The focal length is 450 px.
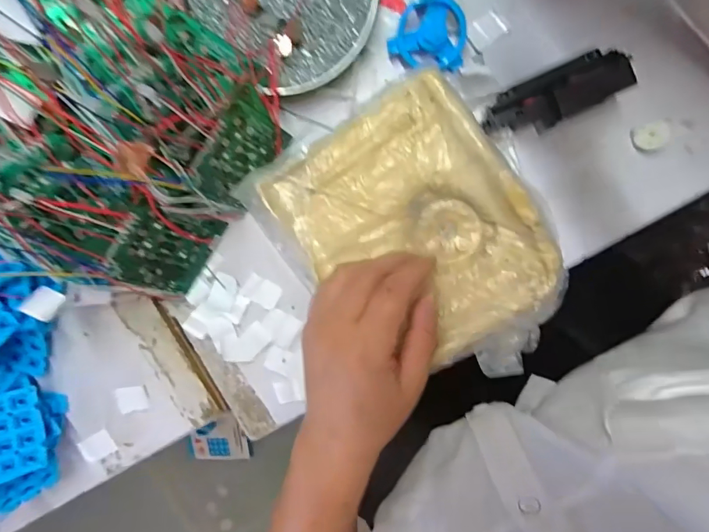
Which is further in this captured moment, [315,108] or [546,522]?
[315,108]

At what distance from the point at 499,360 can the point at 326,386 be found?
0.439 ft

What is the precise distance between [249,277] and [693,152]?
0.34 meters

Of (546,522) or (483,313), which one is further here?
(483,313)

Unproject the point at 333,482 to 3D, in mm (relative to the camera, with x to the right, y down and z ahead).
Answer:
(-13, 134, 282)

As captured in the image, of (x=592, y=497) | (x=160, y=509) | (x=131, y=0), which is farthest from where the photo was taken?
(x=160, y=509)

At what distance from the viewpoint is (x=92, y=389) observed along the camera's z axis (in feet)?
1.21

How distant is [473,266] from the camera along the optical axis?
0.32 m

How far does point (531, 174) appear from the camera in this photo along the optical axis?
0.33 meters

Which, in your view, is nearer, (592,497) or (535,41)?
(592,497)

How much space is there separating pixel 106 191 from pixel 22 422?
189 millimetres

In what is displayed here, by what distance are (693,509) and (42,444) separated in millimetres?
405

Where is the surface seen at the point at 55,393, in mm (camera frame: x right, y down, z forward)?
(-243, 103, 369)

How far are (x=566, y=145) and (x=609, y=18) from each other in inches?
3.51

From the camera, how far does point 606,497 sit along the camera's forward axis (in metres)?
0.22

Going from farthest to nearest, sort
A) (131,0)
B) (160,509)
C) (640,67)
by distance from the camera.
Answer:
(160,509), (640,67), (131,0)

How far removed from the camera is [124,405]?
362mm

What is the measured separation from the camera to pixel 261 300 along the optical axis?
359 mm

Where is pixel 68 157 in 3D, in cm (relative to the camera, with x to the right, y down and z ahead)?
(-17.5, -6.6, 27.8)

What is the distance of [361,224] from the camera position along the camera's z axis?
320 mm

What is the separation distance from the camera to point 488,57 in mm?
330

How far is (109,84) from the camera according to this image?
0.915 ft

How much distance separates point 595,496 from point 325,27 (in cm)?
33.6
